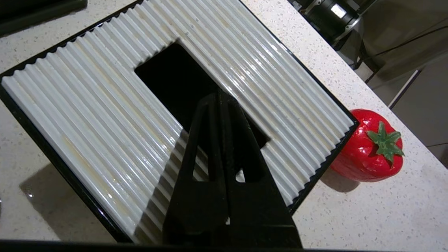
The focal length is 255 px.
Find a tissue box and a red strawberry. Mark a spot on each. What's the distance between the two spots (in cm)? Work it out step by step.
Tissue box: pixel (108, 117), depth ≈ 11.2 cm
Red strawberry: pixel (368, 151), depth ≈ 24.6 cm
Difference across the image ≈ 21.0 cm
Depth difference = 24.6 - 11.2 = 13.4 cm
Straight-line distance = √(difference across the image² + depth difference²) = √(21.0² + 13.4²) = 24.9 cm
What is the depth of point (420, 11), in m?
1.066
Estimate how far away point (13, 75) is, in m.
0.107
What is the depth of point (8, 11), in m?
0.248
